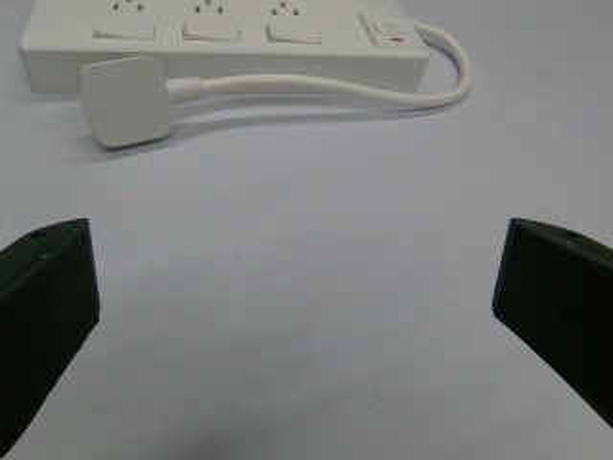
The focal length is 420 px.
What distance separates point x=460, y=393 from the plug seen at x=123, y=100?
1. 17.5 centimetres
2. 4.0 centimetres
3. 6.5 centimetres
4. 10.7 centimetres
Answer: 1
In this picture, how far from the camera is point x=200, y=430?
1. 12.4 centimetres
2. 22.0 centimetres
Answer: 1
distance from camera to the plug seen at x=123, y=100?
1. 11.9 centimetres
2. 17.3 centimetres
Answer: 2
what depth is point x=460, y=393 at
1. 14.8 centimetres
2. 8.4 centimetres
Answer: 1
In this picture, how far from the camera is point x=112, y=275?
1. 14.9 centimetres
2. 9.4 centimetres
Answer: 1
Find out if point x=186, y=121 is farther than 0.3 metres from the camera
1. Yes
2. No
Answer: 2
